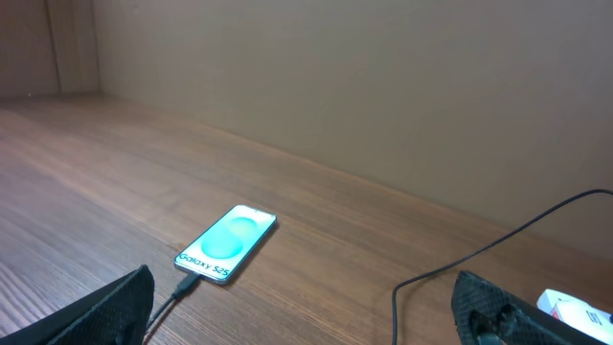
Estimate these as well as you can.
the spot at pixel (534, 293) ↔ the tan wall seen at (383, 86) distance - 39 centimetres.
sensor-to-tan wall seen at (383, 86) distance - 57 centimetres.
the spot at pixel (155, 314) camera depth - 29 centimetres.
